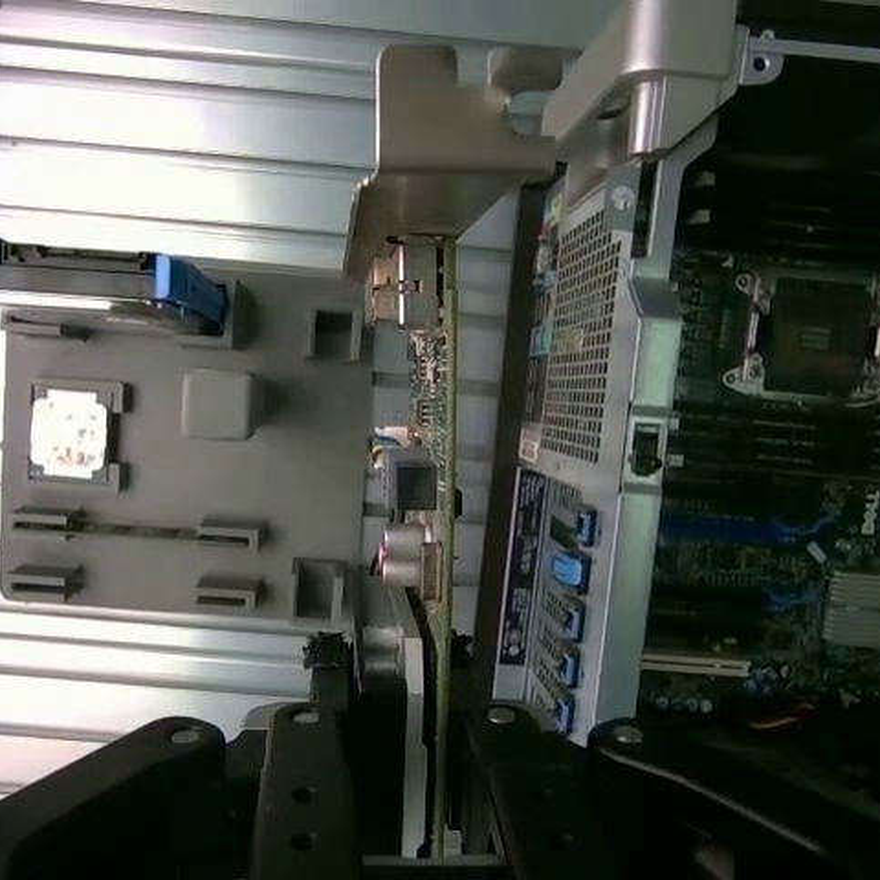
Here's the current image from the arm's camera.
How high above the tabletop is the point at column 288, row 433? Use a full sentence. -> Relative to the tabletop, the height of the point at column 288, row 433 is 0.0 cm.
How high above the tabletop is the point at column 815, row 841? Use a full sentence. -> Measured up from the tabletop, the point at column 815, row 841 is at 35.7 cm.
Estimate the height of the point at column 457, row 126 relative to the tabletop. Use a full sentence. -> The point at column 457, row 126 is 33.4 cm above the tabletop.
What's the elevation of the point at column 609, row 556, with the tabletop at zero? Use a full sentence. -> The point at column 609, row 556 is 15.4 cm above the tabletop.
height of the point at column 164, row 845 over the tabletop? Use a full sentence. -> Measured up from the tabletop, the point at column 164, row 845 is at 34.3 cm.
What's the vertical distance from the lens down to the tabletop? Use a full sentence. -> The camera is 43.2 cm above the tabletop.
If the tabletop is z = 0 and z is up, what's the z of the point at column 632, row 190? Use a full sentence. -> The point at column 632, row 190 is 14.2 cm above the tabletop.
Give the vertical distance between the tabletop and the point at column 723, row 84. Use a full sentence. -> Measured up from the tabletop, the point at column 723, row 84 is at 15.4 cm.
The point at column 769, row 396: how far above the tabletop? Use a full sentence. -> The point at column 769, row 396 is 0.0 cm above the tabletop.
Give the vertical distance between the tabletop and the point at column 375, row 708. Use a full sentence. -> The point at column 375, row 708 is 31.4 cm above the tabletop.
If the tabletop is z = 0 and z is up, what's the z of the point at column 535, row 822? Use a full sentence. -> Measured up from the tabletop, the point at column 535, row 822 is at 35.5 cm.
